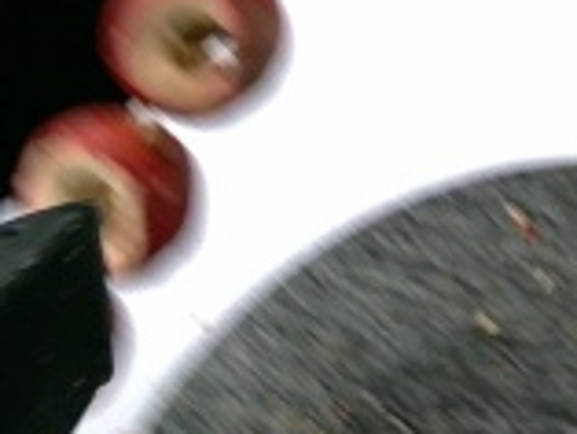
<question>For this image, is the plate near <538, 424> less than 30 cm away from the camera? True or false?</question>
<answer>True</answer>
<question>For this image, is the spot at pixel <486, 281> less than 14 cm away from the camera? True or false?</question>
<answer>False</answer>
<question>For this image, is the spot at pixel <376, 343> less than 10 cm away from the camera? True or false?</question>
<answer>False</answer>
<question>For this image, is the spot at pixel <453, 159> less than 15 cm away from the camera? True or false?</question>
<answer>False</answer>
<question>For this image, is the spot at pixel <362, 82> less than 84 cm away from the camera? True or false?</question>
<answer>True</answer>
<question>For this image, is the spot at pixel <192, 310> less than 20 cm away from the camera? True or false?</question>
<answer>False</answer>
